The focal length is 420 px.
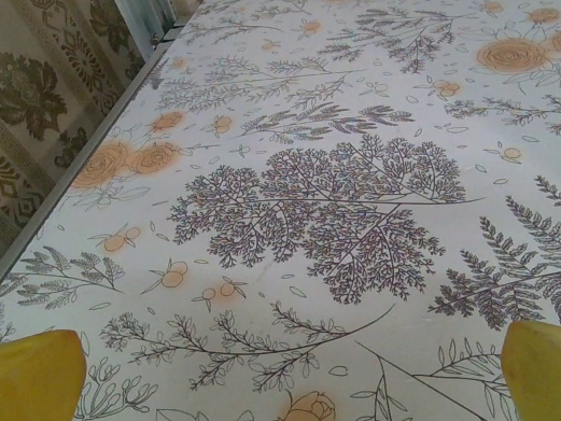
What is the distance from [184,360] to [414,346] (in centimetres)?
9.4

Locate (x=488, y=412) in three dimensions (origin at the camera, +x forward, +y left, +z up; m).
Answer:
(0.143, -0.070, -0.068)

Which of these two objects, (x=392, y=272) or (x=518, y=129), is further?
(x=518, y=129)

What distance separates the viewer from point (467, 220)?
0.193 metres

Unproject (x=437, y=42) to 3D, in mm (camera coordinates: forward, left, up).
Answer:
(293, -112, 120)

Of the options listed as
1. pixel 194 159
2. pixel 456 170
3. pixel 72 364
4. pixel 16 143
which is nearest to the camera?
pixel 72 364

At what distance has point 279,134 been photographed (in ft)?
0.867

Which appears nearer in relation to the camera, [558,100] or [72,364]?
[72,364]

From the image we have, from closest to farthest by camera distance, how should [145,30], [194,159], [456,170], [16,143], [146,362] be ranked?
1. [146,362]
2. [456,170]
3. [194,159]
4. [16,143]
5. [145,30]

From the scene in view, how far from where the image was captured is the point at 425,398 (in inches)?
5.88

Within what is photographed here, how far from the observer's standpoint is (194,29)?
15.52 inches

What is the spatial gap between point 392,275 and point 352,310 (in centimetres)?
2.4

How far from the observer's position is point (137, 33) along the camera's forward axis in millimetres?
459

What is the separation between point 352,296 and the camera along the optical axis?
0.181m

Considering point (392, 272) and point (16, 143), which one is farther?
point (16, 143)

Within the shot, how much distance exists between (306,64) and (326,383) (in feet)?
0.757

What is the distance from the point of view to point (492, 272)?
17.4 centimetres

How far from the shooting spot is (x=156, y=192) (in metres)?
0.252

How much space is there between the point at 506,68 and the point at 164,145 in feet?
0.745

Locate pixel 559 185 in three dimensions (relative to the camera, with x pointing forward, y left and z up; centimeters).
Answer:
(19.5, -13.1, 1.2)

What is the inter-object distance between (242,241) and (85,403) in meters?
0.097

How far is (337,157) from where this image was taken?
23.9 centimetres

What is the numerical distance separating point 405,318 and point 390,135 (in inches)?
4.47
